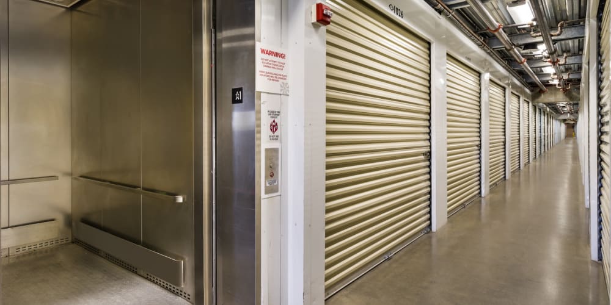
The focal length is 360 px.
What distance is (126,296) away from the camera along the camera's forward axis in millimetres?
3176

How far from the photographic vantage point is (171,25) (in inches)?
124

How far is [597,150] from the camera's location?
4.12 m

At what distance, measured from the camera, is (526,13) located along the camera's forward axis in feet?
19.3

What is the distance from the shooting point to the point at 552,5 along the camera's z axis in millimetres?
6273

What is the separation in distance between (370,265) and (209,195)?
198cm

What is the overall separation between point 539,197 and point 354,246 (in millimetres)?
6412

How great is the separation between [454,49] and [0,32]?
6.35 metres

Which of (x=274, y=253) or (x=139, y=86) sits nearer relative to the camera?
(x=274, y=253)

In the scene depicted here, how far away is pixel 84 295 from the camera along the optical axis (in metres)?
3.20

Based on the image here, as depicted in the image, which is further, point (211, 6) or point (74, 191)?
point (74, 191)

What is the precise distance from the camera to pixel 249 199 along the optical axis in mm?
2578

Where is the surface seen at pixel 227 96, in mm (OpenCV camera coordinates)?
(-596, -432, 2719)

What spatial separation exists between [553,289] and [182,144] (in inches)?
145

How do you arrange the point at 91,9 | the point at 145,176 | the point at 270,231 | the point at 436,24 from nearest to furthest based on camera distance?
the point at 270,231 < the point at 145,176 < the point at 91,9 < the point at 436,24

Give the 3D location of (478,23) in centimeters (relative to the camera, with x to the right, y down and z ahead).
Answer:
(339, -253, 695)

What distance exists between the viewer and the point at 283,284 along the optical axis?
278 centimetres

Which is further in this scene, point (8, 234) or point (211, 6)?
point (8, 234)

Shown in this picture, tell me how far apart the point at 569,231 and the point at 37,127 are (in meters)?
7.48

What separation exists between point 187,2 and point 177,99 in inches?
32.2

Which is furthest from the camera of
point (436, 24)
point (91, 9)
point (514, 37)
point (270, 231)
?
point (514, 37)

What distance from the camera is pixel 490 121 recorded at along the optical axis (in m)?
9.07

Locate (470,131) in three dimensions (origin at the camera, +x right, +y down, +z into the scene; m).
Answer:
(3.38, -0.43, 7.30)
